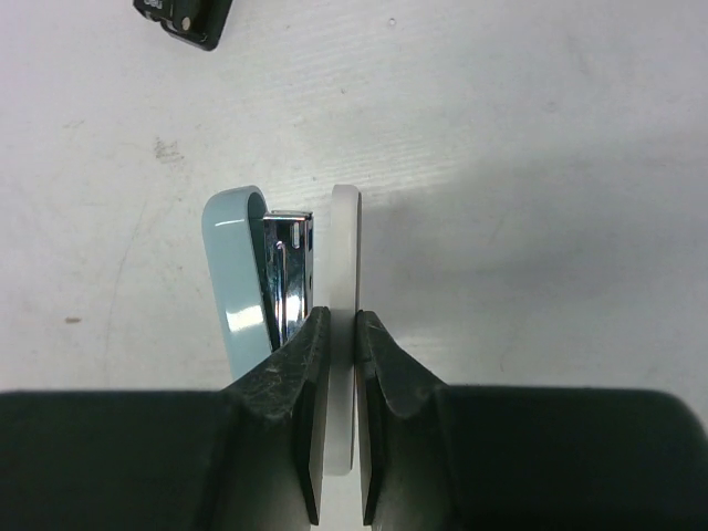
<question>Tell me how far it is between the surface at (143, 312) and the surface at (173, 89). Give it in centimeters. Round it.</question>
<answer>roughly 13 centimeters</answer>
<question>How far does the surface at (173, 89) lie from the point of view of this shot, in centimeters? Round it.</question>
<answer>roughly 24 centimeters</answer>
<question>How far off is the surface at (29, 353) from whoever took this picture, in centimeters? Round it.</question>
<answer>roughly 29 centimeters</answer>
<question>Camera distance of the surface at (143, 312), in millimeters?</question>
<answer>roughly 266 millimeters</answer>
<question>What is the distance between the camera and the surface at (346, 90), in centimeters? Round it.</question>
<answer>roughly 22 centimeters</answer>
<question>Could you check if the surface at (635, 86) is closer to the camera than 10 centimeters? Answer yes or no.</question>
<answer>no</answer>
